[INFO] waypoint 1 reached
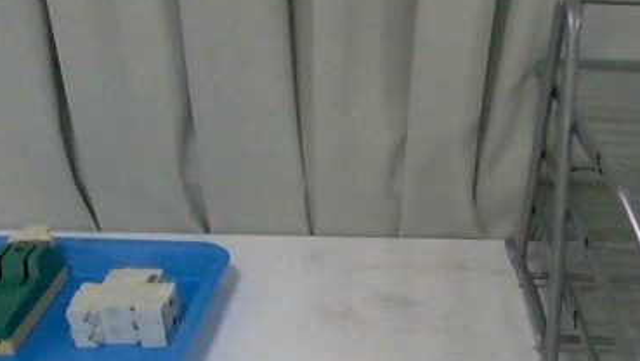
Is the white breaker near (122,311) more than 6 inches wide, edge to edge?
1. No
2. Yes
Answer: 1
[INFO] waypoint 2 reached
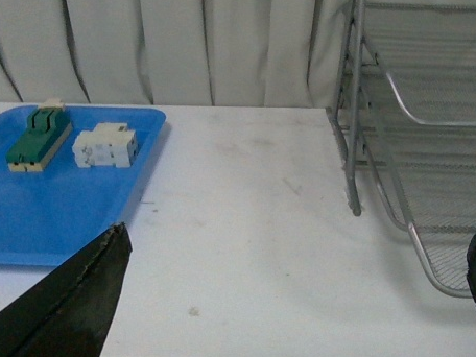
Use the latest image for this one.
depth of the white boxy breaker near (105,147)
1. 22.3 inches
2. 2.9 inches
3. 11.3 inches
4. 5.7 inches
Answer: 1
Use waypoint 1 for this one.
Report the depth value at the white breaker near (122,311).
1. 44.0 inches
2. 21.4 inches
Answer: 2
